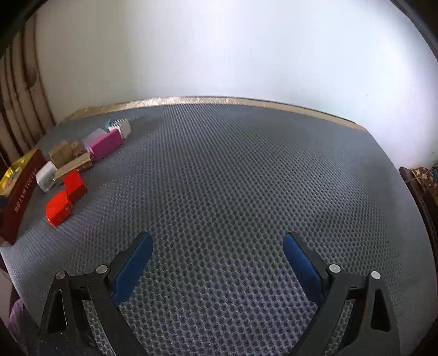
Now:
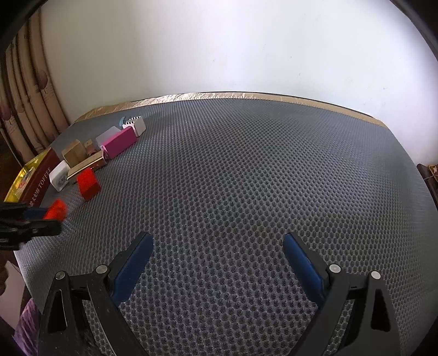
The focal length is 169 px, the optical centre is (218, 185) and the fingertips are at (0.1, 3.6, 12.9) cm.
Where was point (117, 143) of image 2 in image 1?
[103, 145]
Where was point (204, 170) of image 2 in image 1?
[194, 173]
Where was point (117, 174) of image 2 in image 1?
[104, 176]
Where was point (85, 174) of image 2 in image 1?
[72, 176]
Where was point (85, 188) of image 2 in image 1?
[72, 189]
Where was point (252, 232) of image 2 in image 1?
[247, 233]
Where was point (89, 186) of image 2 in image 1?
[76, 188]
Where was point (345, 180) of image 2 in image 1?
[332, 181]
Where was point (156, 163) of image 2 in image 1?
[144, 166]
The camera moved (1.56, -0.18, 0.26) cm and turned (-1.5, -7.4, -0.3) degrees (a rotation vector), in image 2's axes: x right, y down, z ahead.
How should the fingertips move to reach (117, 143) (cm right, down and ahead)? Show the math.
Match in image 1: (103, 145)
Lens distortion: too large to triangulate
Estimated depth ≈ 25.0 cm
Right of the camera ≈ -17.7 cm
Down from the camera ≈ -7.4 cm
From the fingertips = (right, down, depth) - fingertips = (-17.7, -7.4, 25.0) - (0.1, 3.6, 12.9) = (-17.8, -11.0, 12.1) cm
Would the fingertips close on that exact spot? no
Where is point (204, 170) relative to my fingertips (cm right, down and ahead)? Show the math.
Match in image 1: (194, 173)
Lens distortion: small
Corrected for the turn = (194, 173) rotated by (1.5, 7.4, 0.3) degrees = (216, 169)
Shift in x = 216 - 204 = 12 px
Pixels from centre = 216 - 218 = -2 px
Depth = (focal length · move right - pixels from centre · move ahead) / shift = (169 · 1.56 - (-2) · 0.26) / 12 = (263.64 - (-0.52)) / 12 = 264.16 / 12 = 22.0 cm
Right of the camera = (x - centre x) · depth / focal length = (204 - 218) · 22.0 / 169 = -1.8 cm
Down from the camera = (y - centre y) · depth / focal length = (170 - 185) · 22.0 / 169 = -2.0 cm
From the fingertips = (right, down, depth) - fingertips = (-1.8, -2.0, 22.0) - (0.1, 3.6, 12.9) = (-1.9, -5.6, 9.1) cm
Would the fingertips close on that exact spot? no
